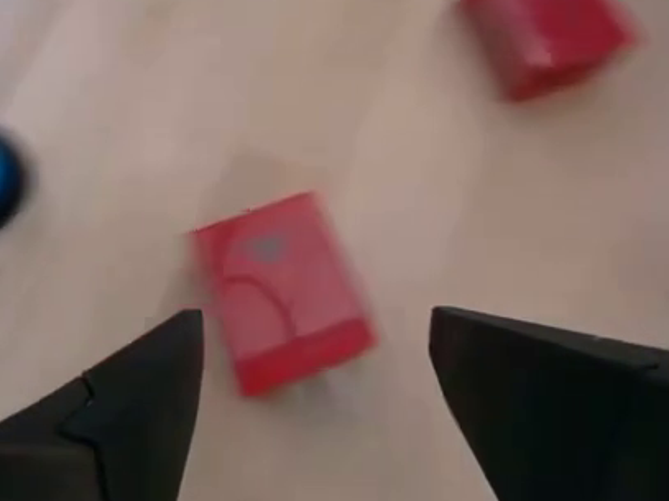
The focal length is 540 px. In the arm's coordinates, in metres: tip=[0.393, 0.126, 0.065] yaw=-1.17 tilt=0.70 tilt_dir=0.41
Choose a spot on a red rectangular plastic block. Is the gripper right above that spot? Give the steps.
Red rectangular plastic block: at (293, 316)
Where the gripper would land: (311, 363)
Error right in the image ≈ -0.006 m
Error up in the image ≈ 0.013 m
Image right, in the arm's axes = (cos(yaw), sin(yaw)) = (cos(-1.17), sin(-1.17)) = (0.390, -0.921)
Image up, in the arm's axes = (-sin(yaw), cos(yaw)) = (0.921, 0.390)
Move = error right × image right + error up × image up = -0.006 × (0.390, -0.921) + 0.013 × (0.921, 0.390) = (0.010, 0.011) m
Target = tip + move = (0.393, 0.126) + (0.010, 0.011) = (0.403, 0.137) m
Length of the move = √(0.010² + 0.011²) = 0.015 m
Lined up (within 0.02 m)? 0.015 < 0.02, so yes
